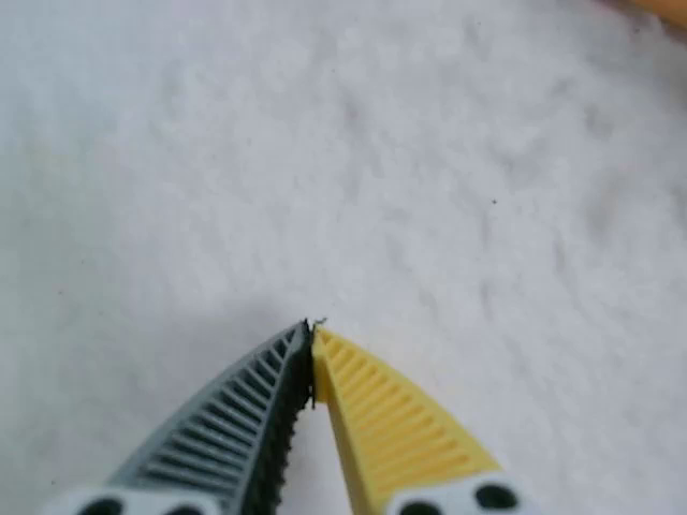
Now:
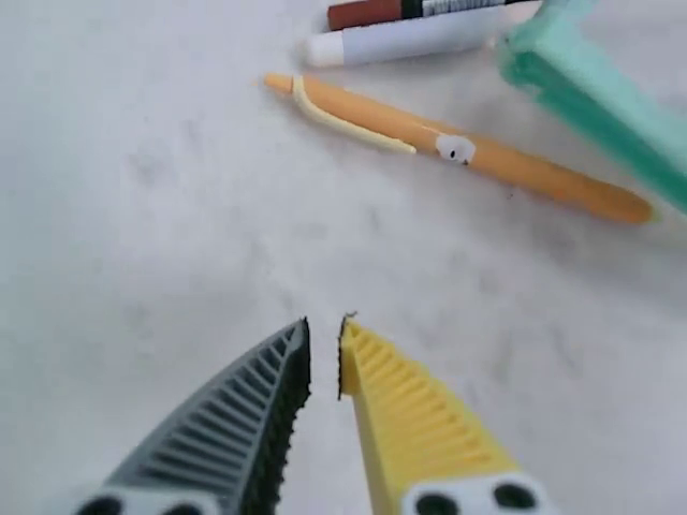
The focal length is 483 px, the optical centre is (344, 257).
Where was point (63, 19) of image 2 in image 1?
out of view
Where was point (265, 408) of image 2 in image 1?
on the gripper
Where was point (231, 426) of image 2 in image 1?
on the gripper
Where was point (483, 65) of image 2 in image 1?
out of view
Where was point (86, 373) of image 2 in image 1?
[99, 155]
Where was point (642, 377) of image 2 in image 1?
out of view
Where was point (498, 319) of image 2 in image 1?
[607, 168]
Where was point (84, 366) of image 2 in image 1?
[99, 146]
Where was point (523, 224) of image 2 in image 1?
[650, 67]
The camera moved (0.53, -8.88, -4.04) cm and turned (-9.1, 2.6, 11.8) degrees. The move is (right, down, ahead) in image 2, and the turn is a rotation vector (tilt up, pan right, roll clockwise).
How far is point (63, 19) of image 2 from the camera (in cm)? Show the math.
In image 1: out of view, so can't triangulate
Depth ≈ 19.8 cm
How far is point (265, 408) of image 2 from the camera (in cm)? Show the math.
In image 1: it moves with the camera, so can't triangulate
Depth ≈ 9.8 cm
